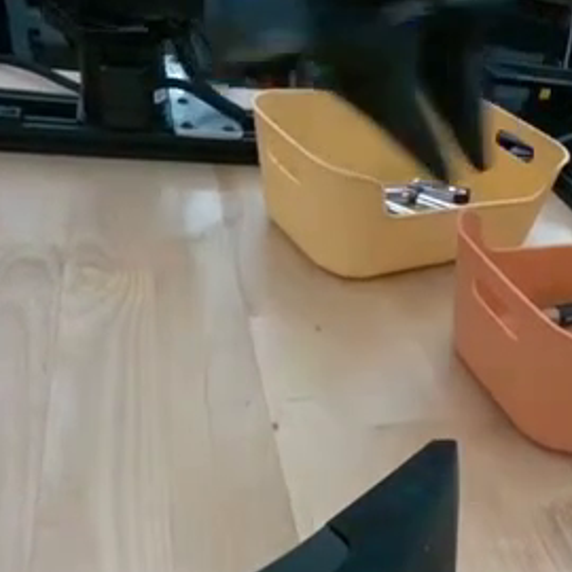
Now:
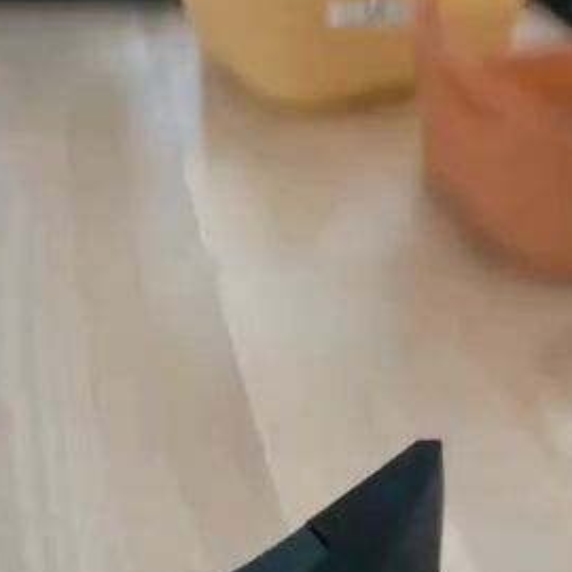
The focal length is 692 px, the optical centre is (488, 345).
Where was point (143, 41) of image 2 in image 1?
[218, 197]
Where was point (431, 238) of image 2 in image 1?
[455, 403]
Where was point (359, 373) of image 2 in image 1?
hidden
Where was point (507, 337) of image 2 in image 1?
[516, 501]
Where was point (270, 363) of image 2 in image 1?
[316, 508]
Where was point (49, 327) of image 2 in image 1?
[134, 458]
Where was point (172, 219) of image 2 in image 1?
[239, 366]
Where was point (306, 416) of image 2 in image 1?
hidden
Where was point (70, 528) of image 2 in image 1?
out of view
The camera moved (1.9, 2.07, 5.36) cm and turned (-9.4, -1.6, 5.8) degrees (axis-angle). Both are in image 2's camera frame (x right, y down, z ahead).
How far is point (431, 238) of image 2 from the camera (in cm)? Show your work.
In image 1: (455, 403)
Lens distortion: small
Without the rotation = (455, 403) rotated by (9.4, 1.6, -5.8) degrees = (475, 291)
Shift in y = 291 - 238 = 53 px
Pixels from centre = 291 - 345 = -54 px
Depth = (focal length * move down - pixels from centre * move ahead) / shift = (692 * 2.07 - (-54) * 5.36) / 53 = (1432.44 - (-289.44)) / 53 = 1721.88 / 53 = 32.5 cm
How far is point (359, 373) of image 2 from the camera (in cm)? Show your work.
In image 1: hidden, so can't triangulate
Estimated depth ≈ 25.2 cm
